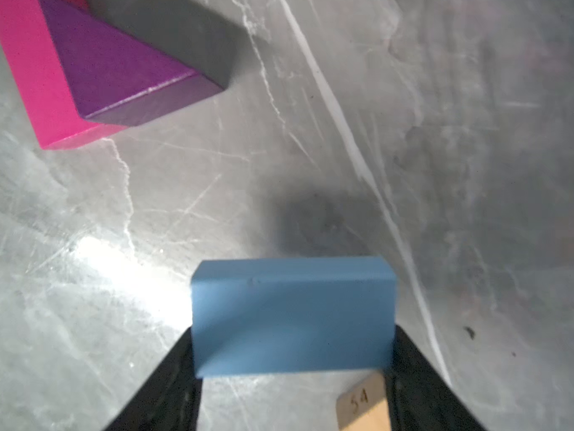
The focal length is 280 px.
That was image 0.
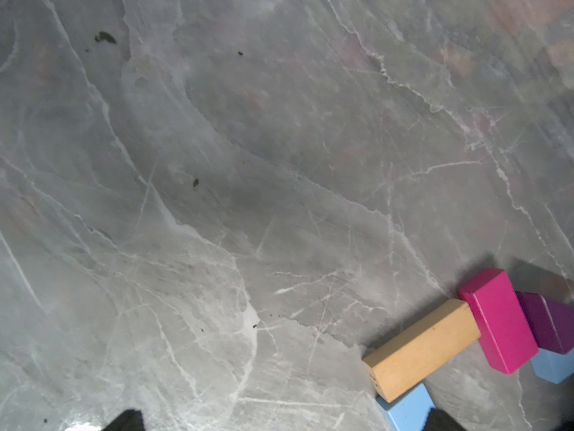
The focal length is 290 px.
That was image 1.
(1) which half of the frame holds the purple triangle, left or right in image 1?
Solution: right
